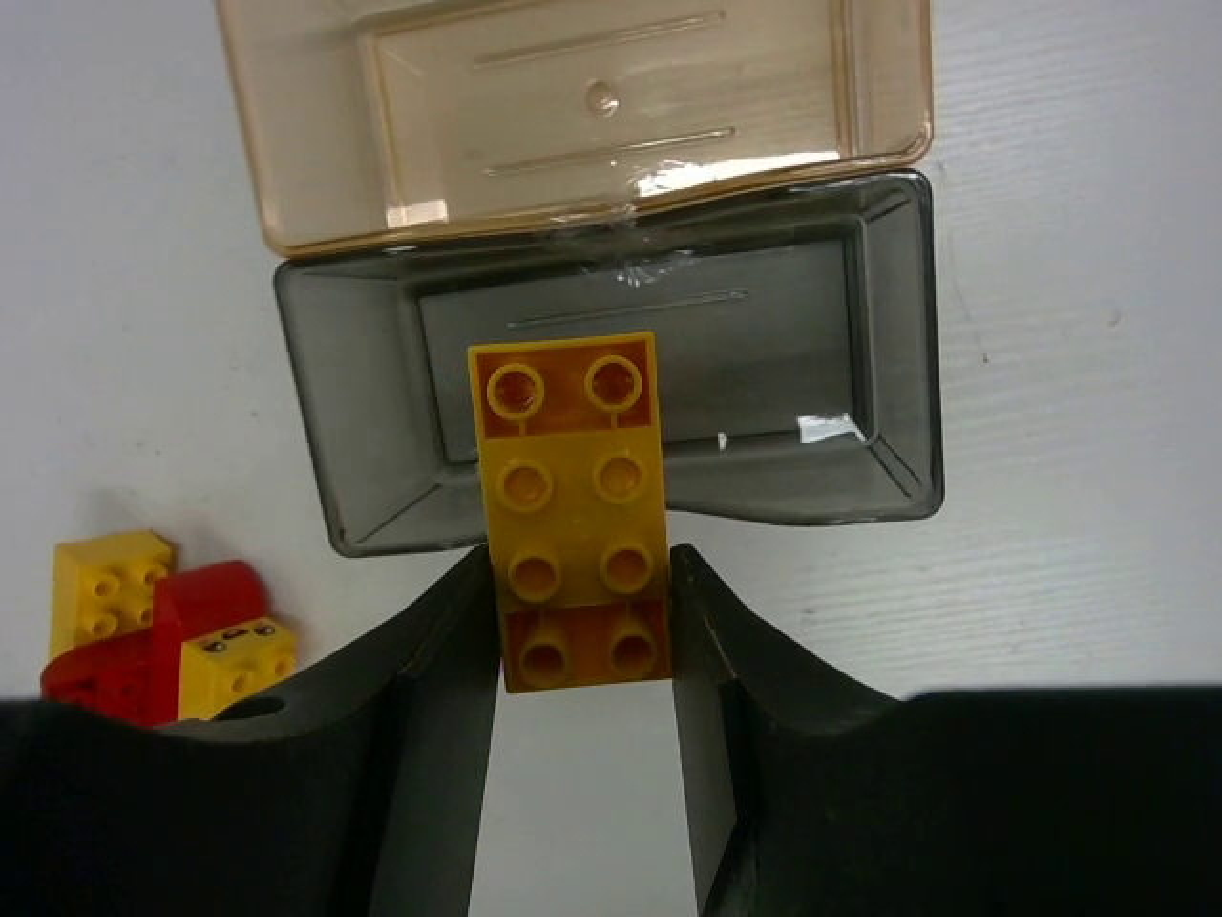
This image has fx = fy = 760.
Does a 2 inches opening suffice to grasp the yellow lego @ [575, 501] across its width?
A: No
B: Yes
Answer: B
What's the distance from my viewpoint to the beige container @ [308, 134]?
A: 8 inches
B: 3 inches
C: 5 inches
Answer: A
From the camera, how far is the greyish container @ [365, 449]?
A: 9 inches
B: 5 inches
Answer: A
how far apart the greyish container @ [365, 449] and the beige container @ [308, 134]
A: 3 inches
B: 2 inches
Answer: A
What's the camera depth reading for the yellow lego @ [575, 501]?
A: 5 inches
B: 20 inches
C: 10 inches
D: 39 inches
Answer: A
